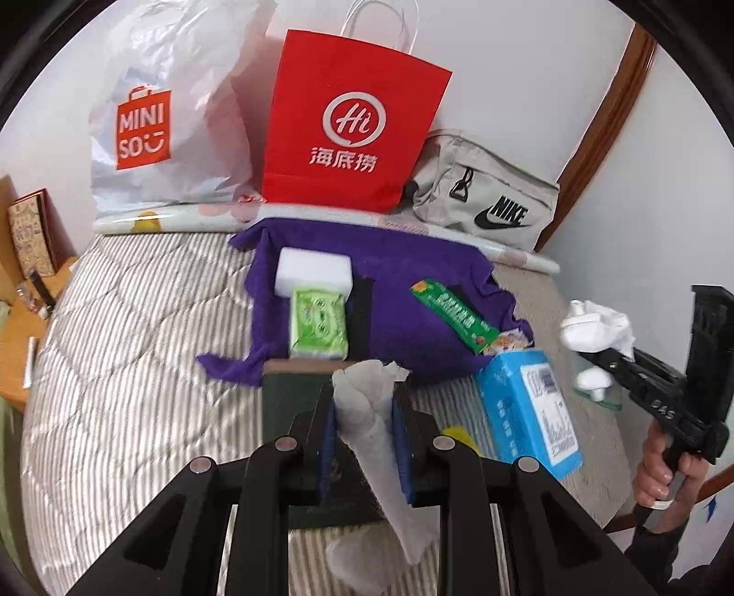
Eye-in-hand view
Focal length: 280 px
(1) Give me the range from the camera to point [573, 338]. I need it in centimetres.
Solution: approx. 17.0 cm
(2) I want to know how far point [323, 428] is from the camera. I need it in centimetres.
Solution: approx. 8.7 cm
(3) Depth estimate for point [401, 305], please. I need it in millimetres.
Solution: approx. 345 mm
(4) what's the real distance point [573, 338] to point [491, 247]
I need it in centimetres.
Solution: approx. 32.8 cm
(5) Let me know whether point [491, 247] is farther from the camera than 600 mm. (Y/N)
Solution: N
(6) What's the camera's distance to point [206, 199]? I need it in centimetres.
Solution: approx. 30.6 cm
